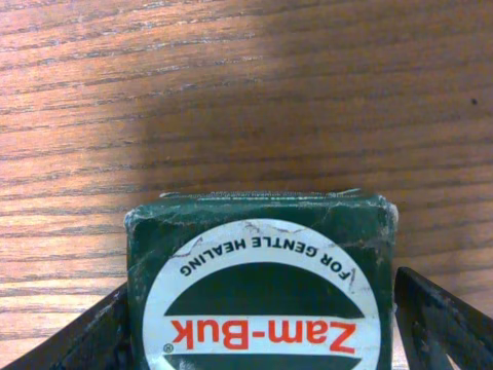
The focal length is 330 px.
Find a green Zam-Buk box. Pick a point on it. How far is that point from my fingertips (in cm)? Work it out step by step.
Where the fingertips would meet: pixel (259, 306), depth ≈ 9.5 cm
Green Zam-Buk box: pixel (259, 266), depth ≈ 7.2 cm
Forward = object depth - fingertip depth = 7.2 - 9.5 = -2.3 cm
Right of the fingertips ≈ 0.0 cm
Down from the fingertips ≈ -1.7 cm
Total distance = sqrt(forward^2 + right^2 + down^2) = sqrt((-2.3)^2 + 0.0^2 + (-1.7)^2) = 2.9 cm
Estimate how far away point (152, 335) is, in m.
0.07
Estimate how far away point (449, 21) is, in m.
0.10
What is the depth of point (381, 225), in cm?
7.1
